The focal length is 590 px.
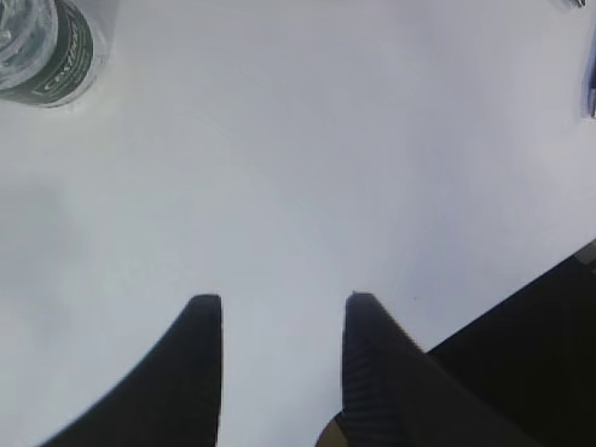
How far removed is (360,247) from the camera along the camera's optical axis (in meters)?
0.355

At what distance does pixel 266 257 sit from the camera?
0.352m

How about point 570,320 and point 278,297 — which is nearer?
point 278,297

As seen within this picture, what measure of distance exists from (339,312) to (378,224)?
57 mm

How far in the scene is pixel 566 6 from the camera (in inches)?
13.68

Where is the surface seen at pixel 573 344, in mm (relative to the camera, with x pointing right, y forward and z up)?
(259, 590, -113)

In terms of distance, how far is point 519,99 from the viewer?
0.352 meters

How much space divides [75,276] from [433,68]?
24.1 centimetres

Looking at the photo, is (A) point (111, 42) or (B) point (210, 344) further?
(A) point (111, 42)

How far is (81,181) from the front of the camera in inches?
13.39

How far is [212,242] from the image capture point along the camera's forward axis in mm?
349

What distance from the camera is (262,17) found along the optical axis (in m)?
0.336

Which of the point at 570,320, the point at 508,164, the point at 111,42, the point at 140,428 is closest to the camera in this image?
the point at 140,428

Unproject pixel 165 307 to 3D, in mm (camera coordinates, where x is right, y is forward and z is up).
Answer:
(-78, 351, -49)

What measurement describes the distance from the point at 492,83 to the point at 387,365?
0.295m

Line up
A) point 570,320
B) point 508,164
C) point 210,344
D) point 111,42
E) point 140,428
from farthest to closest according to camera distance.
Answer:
point 570,320, point 508,164, point 111,42, point 210,344, point 140,428

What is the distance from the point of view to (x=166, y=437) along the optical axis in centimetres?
7.3

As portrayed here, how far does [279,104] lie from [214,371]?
0.828 ft

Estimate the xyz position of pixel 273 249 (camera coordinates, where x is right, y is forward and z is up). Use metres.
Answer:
(-0.014, 0.352, -0.015)

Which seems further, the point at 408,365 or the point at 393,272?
the point at 393,272

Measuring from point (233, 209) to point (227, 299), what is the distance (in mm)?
53

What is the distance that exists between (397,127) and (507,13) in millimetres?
91

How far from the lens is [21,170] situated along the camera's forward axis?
1.106 feet
